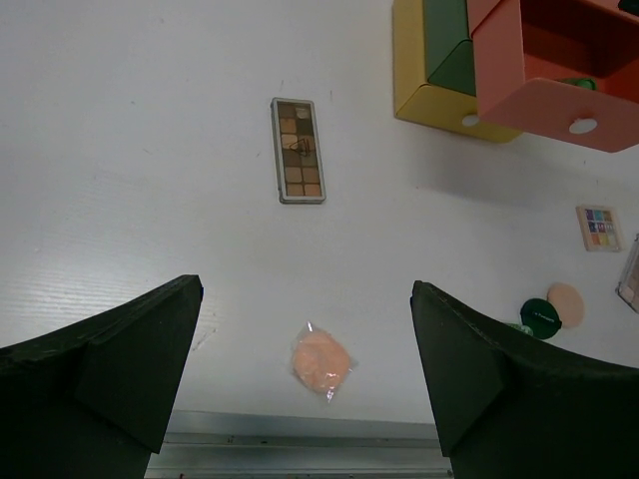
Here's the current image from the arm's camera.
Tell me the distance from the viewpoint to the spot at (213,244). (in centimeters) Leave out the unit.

40.1

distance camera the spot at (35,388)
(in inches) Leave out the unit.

2.6

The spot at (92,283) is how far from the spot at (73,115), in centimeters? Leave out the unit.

17.4

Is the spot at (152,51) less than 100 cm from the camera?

Yes

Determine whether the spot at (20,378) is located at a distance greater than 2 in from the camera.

Yes

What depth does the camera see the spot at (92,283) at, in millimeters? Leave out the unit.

357

